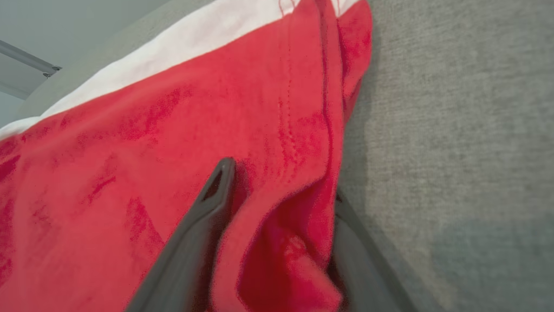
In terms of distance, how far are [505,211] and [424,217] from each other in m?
0.019

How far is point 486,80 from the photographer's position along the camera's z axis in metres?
0.082

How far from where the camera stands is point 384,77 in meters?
0.097

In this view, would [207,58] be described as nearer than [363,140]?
No

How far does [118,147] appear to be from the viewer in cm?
15.2

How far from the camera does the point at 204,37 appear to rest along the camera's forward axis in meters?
0.141

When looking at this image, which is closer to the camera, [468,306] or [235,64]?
[468,306]

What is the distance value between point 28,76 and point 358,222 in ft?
3.749

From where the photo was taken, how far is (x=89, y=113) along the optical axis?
0.172m

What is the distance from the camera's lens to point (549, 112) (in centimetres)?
7.2

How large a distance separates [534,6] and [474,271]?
0.266 feet

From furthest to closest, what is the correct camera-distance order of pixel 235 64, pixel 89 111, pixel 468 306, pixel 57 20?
pixel 57 20 > pixel 89 111 > pixel 235 64 > pixel 468 306

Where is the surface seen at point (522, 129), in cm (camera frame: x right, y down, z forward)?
(6.6, -0.7, 7.4)

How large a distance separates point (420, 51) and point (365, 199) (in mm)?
55

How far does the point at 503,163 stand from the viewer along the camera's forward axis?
0.074m

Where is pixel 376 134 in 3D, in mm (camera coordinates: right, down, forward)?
(33, -7, 92)

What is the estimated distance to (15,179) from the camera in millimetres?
191

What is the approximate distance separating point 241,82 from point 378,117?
6.3 centimetres

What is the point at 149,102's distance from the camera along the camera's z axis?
14.5 centimetres

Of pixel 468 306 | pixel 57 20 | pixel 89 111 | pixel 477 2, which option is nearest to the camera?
pixel 468 306

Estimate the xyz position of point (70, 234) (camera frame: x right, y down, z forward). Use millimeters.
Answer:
(-118, 45, 147)

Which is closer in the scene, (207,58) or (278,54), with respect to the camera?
(278,54)

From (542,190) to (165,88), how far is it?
15.3 centimetres
